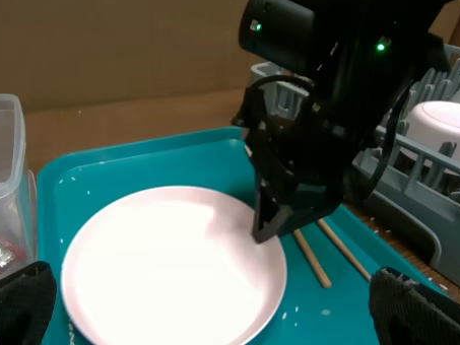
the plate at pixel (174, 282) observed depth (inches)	11
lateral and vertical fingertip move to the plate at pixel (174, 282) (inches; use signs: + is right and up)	(-1, -6)
